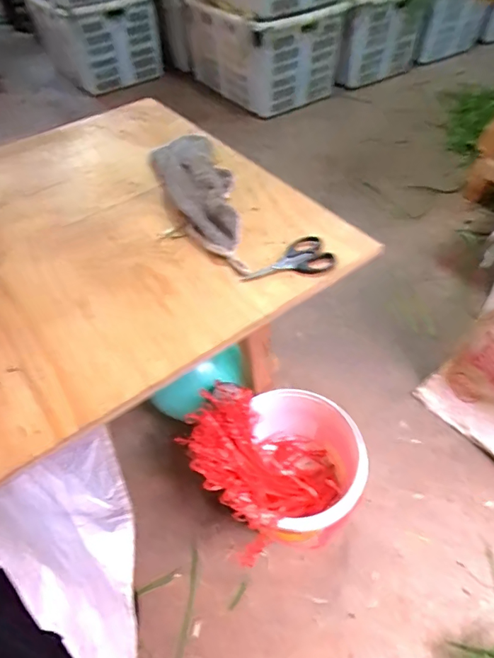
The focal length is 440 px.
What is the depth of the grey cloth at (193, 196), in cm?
61.3
